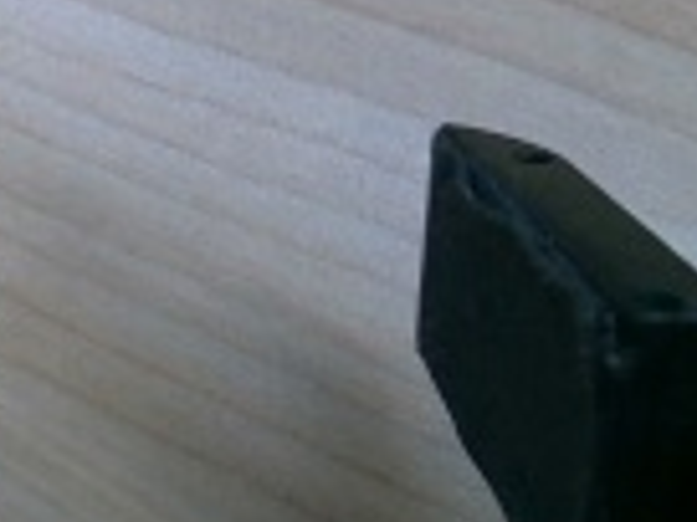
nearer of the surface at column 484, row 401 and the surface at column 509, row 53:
The surface at column 484, row 401.
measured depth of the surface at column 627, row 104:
0.143 m.
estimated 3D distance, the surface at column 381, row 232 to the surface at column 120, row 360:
0.034 m.
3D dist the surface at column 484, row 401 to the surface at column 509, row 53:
0.063 m.
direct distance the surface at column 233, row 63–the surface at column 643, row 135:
0.049 m.
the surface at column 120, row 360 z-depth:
0.126 m.
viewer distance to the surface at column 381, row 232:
0.134 m.
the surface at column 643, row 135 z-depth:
0.142 m.
